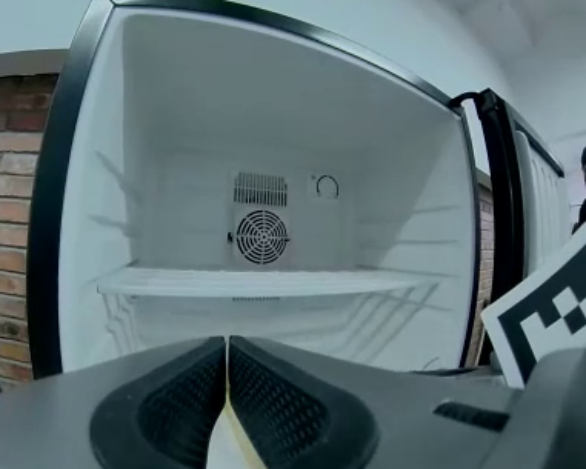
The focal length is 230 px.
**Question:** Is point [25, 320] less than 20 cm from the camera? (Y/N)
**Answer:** N.

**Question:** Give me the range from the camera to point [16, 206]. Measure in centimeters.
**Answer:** About 29.0 cm from the camera.

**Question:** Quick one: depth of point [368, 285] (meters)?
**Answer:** That's 0.233 m.

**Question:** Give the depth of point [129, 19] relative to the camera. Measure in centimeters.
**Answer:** I'd estimate 9.5 cm.

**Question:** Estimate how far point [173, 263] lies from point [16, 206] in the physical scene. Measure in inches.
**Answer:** Somewhere around 18.5 in.

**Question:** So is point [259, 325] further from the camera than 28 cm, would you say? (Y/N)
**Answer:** Y.

